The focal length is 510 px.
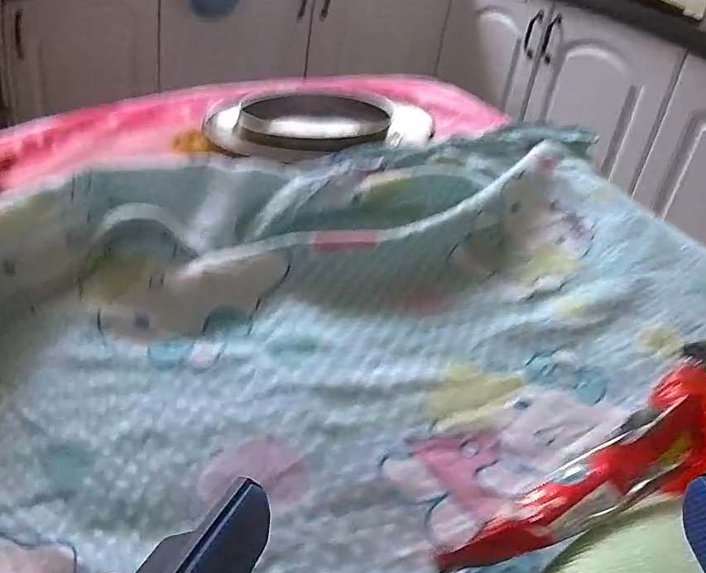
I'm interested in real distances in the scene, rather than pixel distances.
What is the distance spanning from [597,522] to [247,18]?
53.81 inches

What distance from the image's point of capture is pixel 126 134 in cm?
41.9

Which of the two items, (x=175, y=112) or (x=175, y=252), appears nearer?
(x=175, y=252)

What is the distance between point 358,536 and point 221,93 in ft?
1.640

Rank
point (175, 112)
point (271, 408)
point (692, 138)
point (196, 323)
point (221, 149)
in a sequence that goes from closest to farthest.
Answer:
point (271, 408) → point (196, 323) → point (221, 149) → point (175, 112) → point (692, 138)

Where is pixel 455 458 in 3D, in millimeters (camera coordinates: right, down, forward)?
(37, 64, 179)

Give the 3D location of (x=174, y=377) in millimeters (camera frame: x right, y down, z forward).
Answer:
(-72, 34, 193)

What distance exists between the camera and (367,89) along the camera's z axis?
559 millimetres

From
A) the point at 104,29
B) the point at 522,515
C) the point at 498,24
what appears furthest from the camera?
the point at 498,24

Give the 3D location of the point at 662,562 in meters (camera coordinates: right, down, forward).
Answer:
(0.088, 0.082, 0.113)

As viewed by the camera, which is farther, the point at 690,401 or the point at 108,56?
the point at 108,56

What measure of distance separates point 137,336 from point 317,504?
0.109m

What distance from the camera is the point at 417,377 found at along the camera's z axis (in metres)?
0.209

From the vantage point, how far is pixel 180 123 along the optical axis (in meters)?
0.444

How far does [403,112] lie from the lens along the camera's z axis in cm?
44.9

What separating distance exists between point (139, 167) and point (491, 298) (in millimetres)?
205

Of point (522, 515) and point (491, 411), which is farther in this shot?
point (491, 411)

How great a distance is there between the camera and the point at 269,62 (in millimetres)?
1293

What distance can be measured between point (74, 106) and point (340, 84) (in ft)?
3.222

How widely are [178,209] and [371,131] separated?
0.182m

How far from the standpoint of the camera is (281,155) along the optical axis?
35.9 cm

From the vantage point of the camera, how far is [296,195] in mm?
286

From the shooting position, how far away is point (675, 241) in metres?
0.330
